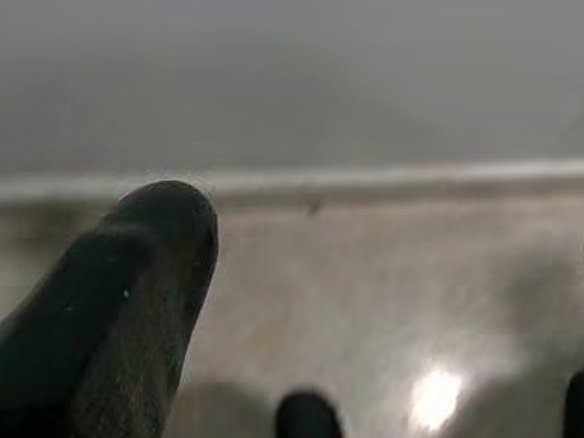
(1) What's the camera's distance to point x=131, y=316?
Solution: About 72 mm
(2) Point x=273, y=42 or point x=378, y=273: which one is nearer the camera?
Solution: Point x=273, y=42
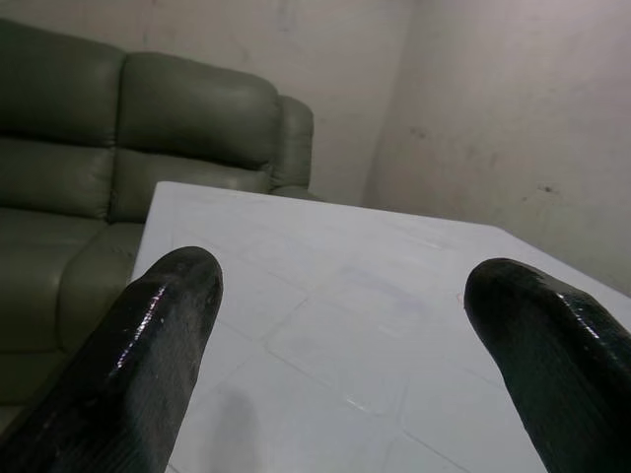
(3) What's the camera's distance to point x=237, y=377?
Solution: About 277 mm
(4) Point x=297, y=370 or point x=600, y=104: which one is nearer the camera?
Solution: Point x=297, y=370
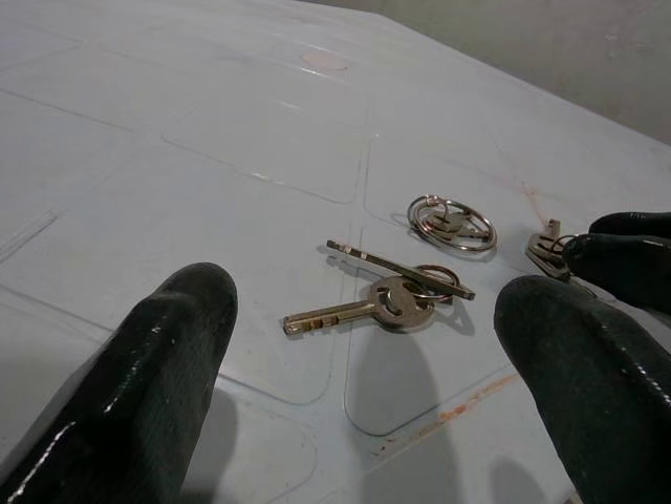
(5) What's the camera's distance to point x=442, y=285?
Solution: About 165 mm
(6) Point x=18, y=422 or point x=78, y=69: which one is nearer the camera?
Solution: Point x=18, y=422
